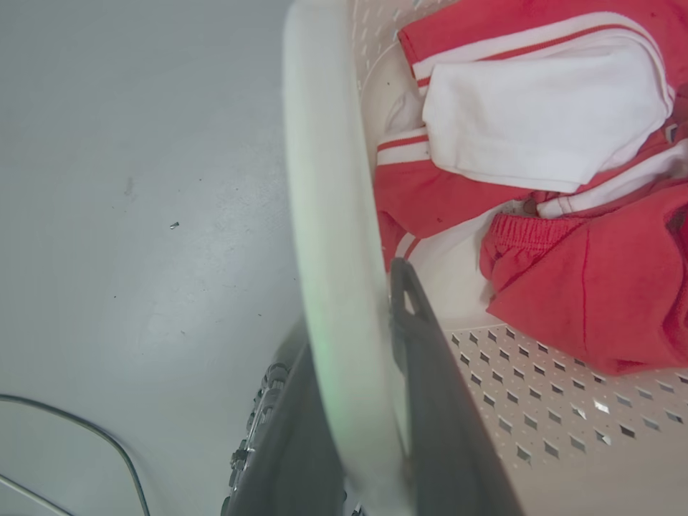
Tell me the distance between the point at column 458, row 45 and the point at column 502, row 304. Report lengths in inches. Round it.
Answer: 6
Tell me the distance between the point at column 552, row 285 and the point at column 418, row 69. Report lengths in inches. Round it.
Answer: 6
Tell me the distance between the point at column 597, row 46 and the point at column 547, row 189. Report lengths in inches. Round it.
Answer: 3
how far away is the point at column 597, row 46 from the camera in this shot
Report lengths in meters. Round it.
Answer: 0.16
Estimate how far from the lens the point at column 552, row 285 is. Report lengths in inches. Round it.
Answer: 8
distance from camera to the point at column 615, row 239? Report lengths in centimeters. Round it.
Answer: 17
